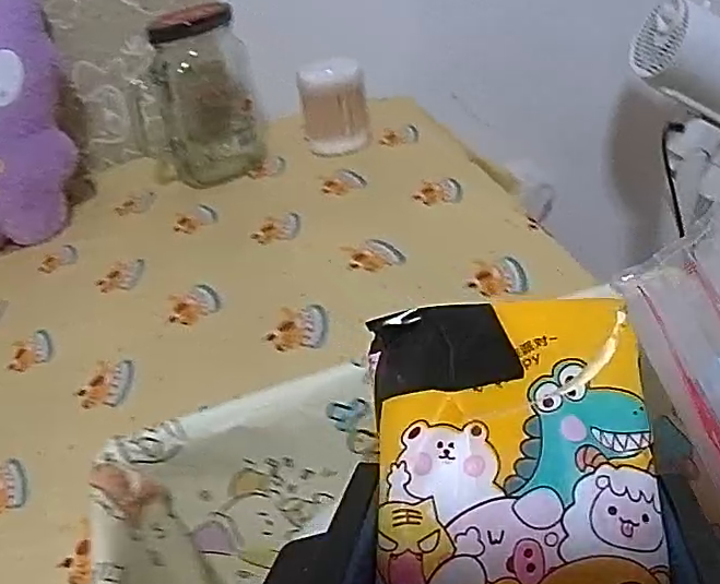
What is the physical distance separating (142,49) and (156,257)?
241 millimetres

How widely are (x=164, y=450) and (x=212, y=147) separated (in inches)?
15.59

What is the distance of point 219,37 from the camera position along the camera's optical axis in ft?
1.62

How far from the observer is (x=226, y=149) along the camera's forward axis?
1.776 feet

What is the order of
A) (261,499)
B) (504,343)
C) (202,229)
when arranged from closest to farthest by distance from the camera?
(504,343) < (261,499) < (202,229)

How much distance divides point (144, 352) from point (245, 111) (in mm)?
237

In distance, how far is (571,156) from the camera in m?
0.78

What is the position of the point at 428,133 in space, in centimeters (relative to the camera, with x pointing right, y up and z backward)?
(5.6, 13.6, -56.7)

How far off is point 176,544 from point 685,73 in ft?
1.94

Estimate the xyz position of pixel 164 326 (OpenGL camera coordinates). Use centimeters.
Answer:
(-12.0, -2.0, -40.0)

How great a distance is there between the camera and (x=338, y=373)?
0.622 feet

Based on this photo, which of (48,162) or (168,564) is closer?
(168,564)

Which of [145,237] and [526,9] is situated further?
[526,9]

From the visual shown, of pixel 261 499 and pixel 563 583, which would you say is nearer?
pixel 563 583

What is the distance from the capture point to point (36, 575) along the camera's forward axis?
26.4 cm

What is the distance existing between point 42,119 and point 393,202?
0.31 m

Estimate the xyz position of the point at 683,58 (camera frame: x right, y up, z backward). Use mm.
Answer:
(290, 222, -546)

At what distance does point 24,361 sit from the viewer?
1.303 ft

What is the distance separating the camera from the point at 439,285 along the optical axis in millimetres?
386

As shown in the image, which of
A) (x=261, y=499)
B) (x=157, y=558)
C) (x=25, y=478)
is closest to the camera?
(x=157, y=558)

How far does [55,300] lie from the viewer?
44.9 centimetres

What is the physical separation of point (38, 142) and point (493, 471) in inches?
20.65

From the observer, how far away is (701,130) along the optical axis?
617 millimetres
